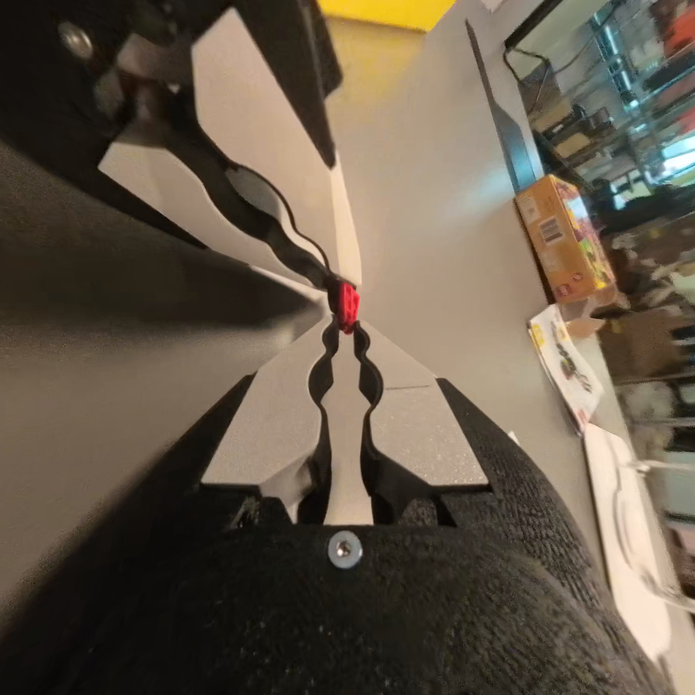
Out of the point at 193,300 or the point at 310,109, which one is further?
the point at 193,300

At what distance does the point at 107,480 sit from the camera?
3.78 inches

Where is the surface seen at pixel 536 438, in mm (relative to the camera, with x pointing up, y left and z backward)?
(-87, -180, -277)

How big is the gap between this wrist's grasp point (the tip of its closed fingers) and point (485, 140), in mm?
397

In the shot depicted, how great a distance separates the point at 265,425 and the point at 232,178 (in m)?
0.127

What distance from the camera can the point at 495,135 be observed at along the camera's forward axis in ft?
1.368

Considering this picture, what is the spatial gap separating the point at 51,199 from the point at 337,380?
0.442 feet

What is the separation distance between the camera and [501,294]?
30.8 centimetres

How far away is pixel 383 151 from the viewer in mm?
237

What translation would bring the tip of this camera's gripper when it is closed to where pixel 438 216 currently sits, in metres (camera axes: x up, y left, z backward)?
(0.107, -0.083, -0.114)

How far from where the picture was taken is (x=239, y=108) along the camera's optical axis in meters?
0.078

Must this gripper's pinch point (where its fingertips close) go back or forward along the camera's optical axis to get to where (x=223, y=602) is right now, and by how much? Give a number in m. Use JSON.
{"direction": "back", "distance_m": 0.109}

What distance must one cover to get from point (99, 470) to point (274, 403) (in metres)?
0.065

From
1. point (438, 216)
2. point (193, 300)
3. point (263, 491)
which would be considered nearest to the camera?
point (263, 491)

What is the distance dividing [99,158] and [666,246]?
4242 mm

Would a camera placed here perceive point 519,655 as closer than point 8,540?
Yes

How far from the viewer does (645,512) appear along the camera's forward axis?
0.409 meters

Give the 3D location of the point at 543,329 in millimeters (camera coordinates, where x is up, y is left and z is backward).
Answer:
(21, -233, -345)

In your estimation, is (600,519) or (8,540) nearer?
(8,540)

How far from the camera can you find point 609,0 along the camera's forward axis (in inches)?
88.79

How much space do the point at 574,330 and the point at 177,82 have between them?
468 millimetres

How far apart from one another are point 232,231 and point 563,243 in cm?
41.7

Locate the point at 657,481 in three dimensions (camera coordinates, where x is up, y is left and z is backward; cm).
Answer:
(-137.6, -317.0, -298.4)

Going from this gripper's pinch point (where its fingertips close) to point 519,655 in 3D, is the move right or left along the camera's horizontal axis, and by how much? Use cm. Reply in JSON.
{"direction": "right", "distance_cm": 2.4}

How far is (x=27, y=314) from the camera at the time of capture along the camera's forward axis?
94mm

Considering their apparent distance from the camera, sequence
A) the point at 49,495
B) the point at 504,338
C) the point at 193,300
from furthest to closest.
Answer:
the point at 504,338 > the point at 193,300 > the point at 49,495

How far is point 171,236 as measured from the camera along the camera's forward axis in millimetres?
125
